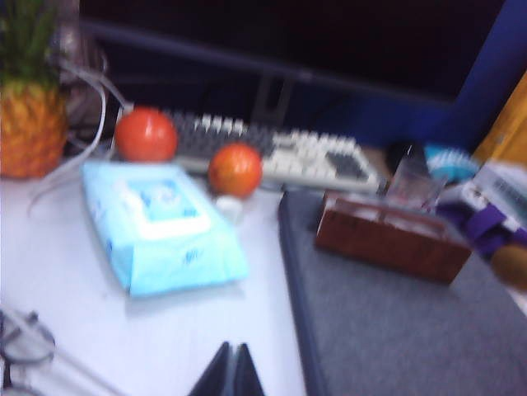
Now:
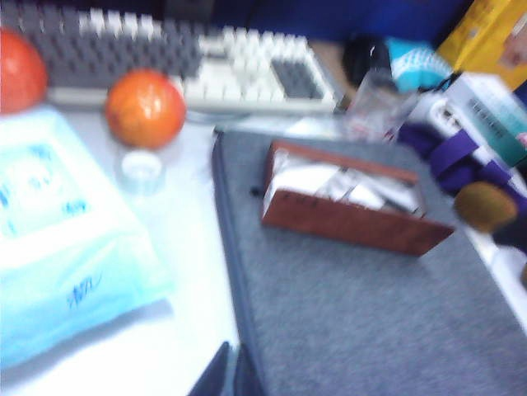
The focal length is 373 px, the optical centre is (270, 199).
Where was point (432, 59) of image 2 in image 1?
[465, 159]
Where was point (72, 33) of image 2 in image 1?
[190, 127]
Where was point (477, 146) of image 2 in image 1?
[505, 217]
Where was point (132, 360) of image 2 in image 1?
[216, 316]
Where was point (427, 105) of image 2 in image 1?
[459, 187]
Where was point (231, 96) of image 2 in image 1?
[295, 172]
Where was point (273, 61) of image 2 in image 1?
[328, 153]
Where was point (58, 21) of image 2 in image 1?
[182, 121]
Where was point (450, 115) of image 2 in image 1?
[479, 194]
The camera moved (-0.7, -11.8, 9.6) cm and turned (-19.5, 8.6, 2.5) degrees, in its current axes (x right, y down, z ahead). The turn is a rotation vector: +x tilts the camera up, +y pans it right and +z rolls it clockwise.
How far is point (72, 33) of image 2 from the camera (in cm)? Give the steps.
In image 1: (190, 127)
Lens distortion: small
Corrected for the turn = (190, 127) rotated by (19.5, -8.6, -2.5) degrees = (105, -22)
Disparity in y = -22 - 33 = -55 px
Pixels from centre = -22 - 199 = -221 px
Depth = (focal length * move down - pixels from centre * move ahead) / disparity = (373 * (-11.8) - (-221) * 9.6) / (-55) = (-4401.4 - (-2121.6)) / (-55) = -2279.8 / (-55) = 41.5 cm
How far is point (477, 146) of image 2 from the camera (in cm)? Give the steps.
In image 1: (505, 217)
Lens distortion: small
Corrected for the turn = (505, 217) rotated by (19.5, -8.6, -2.5) degrees = (439, 81)
Disparity in y = 81 - 146 = -65 px
Pixels from centre = 81 - 199 = -118 px
Depth = (focal length * move down - pixels from centre * move ahead) / disparity = (373 * (-11.8) - (-118) * 9.6) / (-65) = (-4401.4 - (-1132.8)) / (-65) = -3268.6 / (-65) = 50.3 cm
